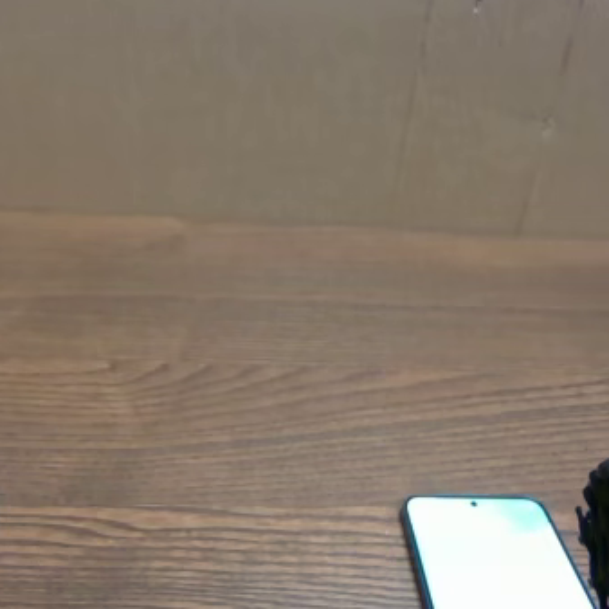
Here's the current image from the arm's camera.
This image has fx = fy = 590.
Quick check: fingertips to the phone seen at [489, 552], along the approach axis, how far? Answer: 12.6cm
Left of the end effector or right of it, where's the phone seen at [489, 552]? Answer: right
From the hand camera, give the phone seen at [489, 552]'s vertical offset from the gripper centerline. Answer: down 16.8cm
